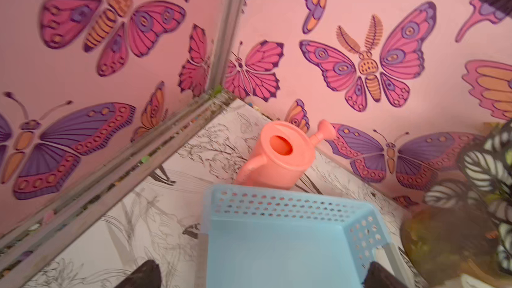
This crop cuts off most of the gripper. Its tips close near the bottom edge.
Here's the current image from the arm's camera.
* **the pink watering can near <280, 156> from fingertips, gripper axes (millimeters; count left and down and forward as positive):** -27, 51, 208
